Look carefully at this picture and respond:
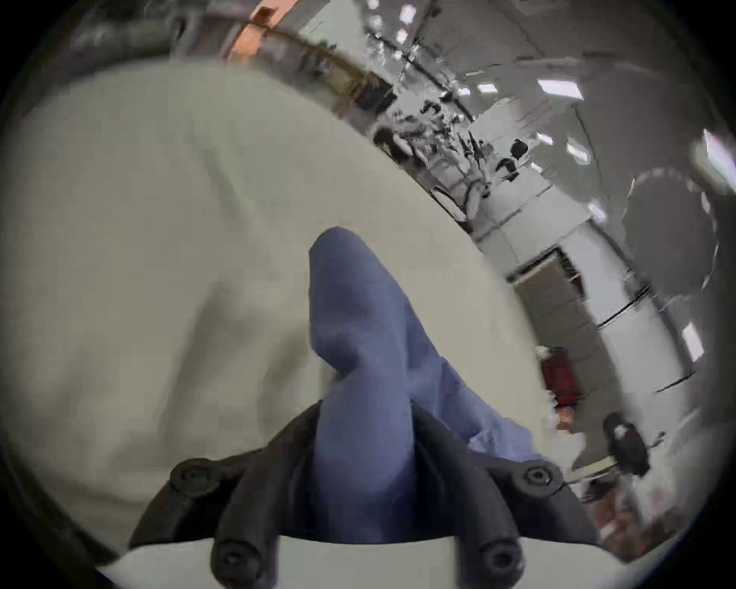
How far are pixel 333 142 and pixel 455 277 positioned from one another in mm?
480

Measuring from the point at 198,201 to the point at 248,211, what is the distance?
56mm

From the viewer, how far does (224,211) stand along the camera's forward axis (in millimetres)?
179

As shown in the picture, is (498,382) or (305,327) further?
(498,382)

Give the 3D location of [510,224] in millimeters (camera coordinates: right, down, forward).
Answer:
(2183, -1073, 2820)

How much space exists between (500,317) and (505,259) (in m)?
2.605

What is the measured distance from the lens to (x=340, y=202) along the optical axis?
33.5 centimetres

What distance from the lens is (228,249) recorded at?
0.544 ft

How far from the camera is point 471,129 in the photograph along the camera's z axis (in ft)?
13.324

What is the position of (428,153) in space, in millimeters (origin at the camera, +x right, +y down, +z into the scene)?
(1378, -3212, 4230)

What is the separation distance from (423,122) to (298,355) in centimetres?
386.6

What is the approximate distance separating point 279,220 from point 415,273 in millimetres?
236

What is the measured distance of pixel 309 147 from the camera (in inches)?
15.12

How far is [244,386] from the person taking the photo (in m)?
0.126

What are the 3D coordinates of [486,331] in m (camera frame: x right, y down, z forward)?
(0.281, 0.088, 0.469)

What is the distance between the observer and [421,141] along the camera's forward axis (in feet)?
12.811

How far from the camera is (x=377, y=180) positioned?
0.530m

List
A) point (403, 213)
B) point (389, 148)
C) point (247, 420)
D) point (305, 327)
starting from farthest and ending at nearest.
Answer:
point (389, 148) → point (403, 213) → point (305, 327) → point (247, 420)

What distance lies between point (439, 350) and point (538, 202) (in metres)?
3.592

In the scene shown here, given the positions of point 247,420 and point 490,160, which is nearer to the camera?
point 247,420

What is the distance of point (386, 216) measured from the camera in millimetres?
426

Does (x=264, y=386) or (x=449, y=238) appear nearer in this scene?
(x=264, y=386)

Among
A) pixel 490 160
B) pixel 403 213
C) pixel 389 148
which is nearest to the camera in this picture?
pixel 403 213
